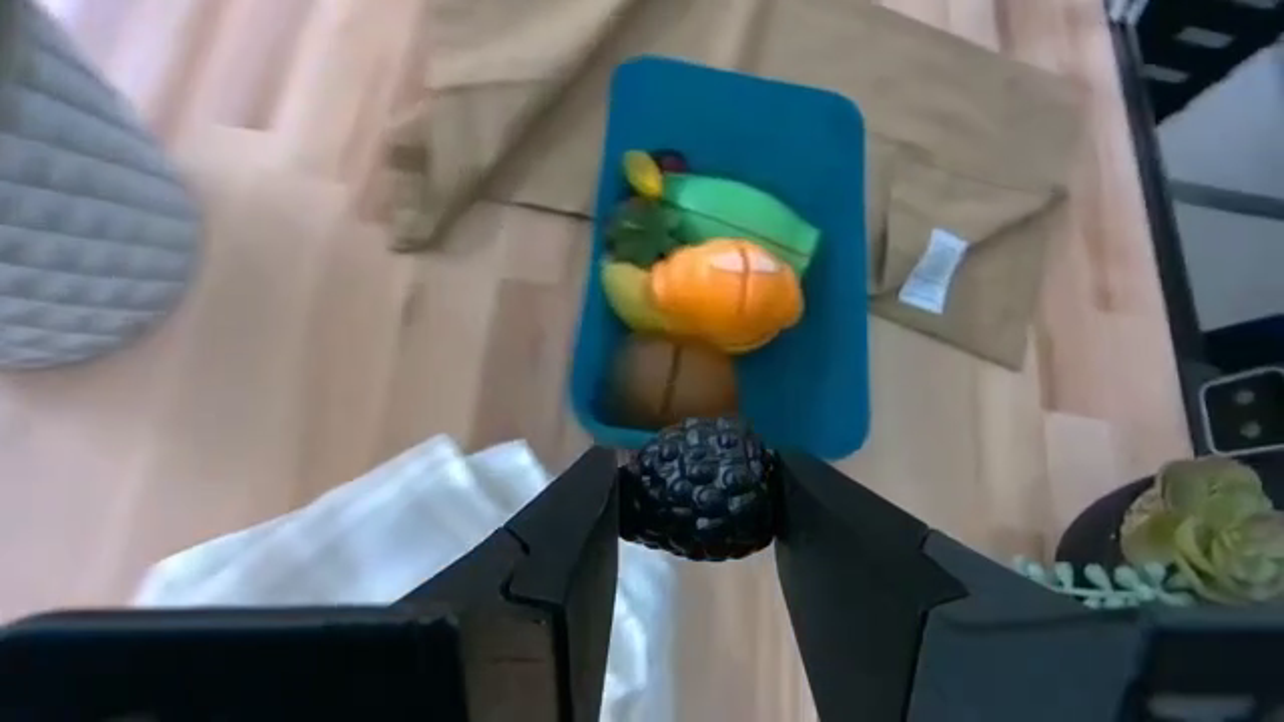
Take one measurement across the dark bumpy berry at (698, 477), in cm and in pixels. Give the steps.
Physical size ≈ 2.2 cm
Edges: (698, 420), (698, 558)
Apparent size = 558 - 420 = 138 px
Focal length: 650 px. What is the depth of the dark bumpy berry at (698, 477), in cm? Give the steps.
Depth = focal length * physical size / apparent size = 650 * 2.2 / 138 = 10.4 cm
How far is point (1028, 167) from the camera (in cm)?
41.2
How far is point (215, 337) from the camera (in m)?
0.30
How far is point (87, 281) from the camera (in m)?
0.25
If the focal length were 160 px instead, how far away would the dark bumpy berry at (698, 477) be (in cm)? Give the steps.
Depth = focal length * physical size / apparent size = 160 * 2.2 / 138 = 2.6 cm
